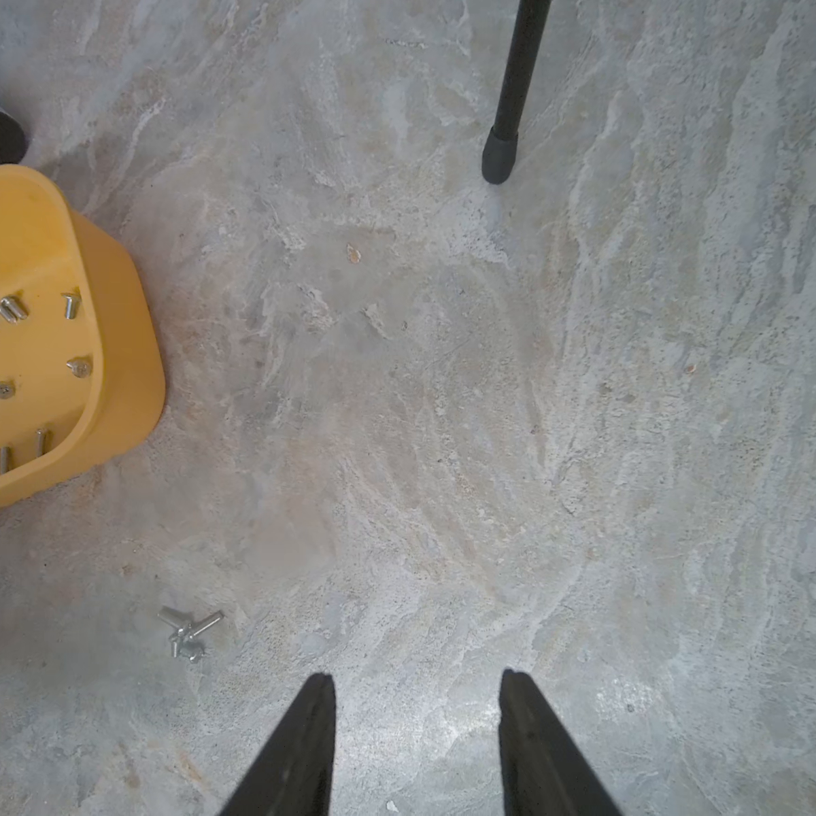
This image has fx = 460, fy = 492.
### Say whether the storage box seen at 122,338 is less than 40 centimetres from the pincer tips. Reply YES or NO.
YES

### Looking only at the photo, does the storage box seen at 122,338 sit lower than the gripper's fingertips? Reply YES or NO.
NO

